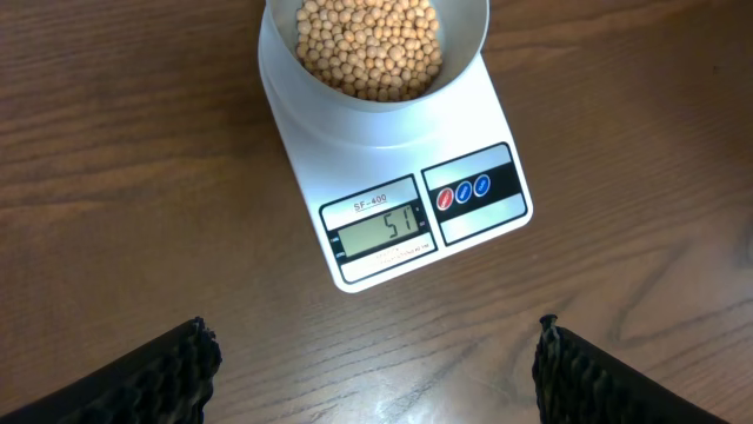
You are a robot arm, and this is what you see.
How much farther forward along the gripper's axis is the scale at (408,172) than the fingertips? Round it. 17 cm
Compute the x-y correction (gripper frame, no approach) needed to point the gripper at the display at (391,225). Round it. 1 cm right; 5 cm down
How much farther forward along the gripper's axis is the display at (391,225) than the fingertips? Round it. 16 cm
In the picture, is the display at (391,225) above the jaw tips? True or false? true
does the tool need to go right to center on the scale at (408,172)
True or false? true
